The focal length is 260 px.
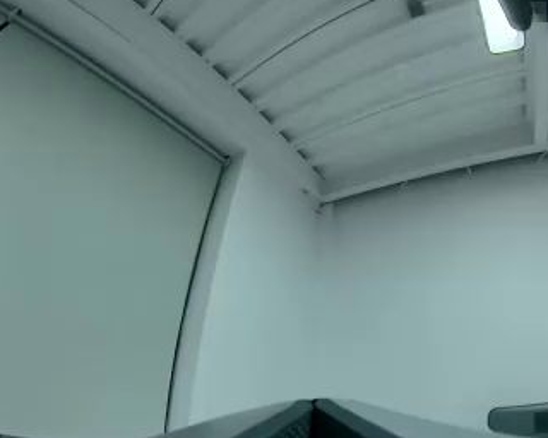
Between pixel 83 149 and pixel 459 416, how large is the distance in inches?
103.70

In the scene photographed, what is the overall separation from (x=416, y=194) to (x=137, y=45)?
222.4 cm

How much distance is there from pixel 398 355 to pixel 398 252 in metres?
0.773

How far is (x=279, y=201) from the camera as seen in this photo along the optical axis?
2067 mm

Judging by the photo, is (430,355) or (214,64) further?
(214,64)

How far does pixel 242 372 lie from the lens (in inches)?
53.43

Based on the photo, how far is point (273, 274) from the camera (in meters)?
1.790

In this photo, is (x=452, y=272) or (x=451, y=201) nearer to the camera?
(x=452, y=272)

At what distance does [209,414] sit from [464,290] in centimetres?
175.5

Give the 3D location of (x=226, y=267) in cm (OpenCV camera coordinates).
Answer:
(-28.4, 28.7, 151.4)

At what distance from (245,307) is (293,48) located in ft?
5.348

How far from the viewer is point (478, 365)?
111.1cm

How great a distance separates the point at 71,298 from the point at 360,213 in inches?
84.36

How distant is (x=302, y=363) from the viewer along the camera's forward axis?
1742mm

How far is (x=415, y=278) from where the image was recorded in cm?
164.5

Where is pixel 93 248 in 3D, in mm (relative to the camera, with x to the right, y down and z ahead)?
(-907, 122, 1168)

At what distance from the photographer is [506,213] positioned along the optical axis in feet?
4.720

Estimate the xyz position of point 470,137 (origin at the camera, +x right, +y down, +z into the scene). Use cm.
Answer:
(149.5, -69.4, 168.3)

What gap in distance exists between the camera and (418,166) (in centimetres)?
186.5

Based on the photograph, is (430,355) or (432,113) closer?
(430,355)

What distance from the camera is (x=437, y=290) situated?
150.7 centimetres
